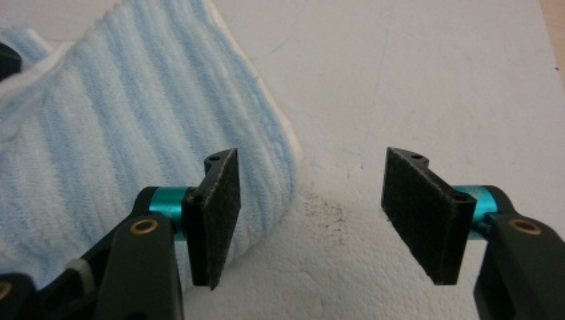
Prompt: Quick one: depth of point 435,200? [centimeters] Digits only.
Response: 7.4

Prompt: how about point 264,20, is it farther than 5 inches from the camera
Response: yes

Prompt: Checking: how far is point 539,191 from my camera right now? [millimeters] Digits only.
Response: 151

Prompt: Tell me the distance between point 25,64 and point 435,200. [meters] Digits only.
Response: 0.243

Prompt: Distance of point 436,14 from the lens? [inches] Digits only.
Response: 9.5

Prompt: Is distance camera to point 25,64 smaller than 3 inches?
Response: no

